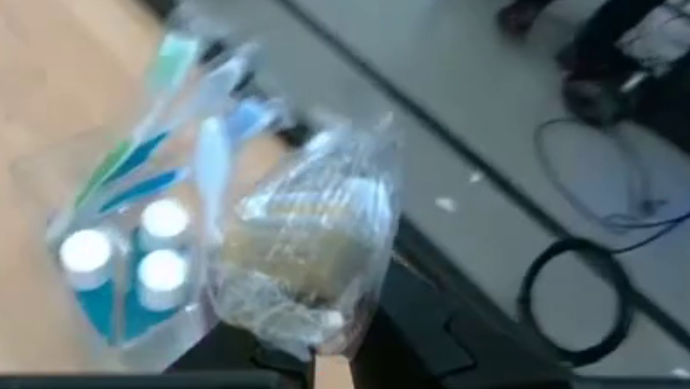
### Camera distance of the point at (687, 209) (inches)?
79.0in

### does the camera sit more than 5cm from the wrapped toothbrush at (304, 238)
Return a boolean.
True

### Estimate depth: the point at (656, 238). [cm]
187.5cm

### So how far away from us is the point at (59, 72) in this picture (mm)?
428mm

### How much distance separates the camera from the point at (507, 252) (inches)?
64.4in

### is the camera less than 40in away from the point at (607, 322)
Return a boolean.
False

